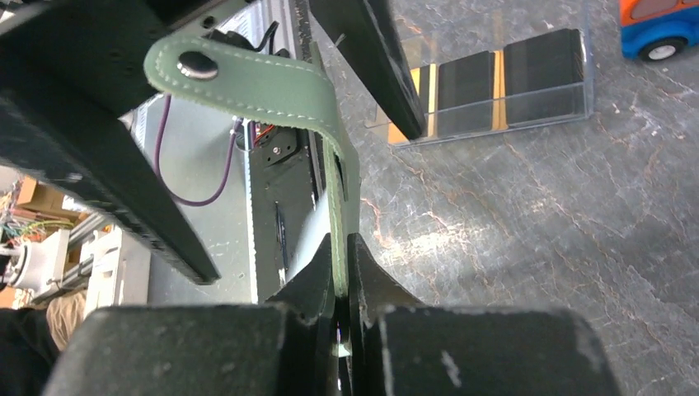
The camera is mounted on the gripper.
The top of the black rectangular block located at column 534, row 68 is 0.015 m above the table.
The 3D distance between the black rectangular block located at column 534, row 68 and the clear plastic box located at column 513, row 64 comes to 0.020 m.
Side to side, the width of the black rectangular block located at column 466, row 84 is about 0.056 m.
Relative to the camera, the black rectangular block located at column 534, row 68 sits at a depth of 0.328 m.
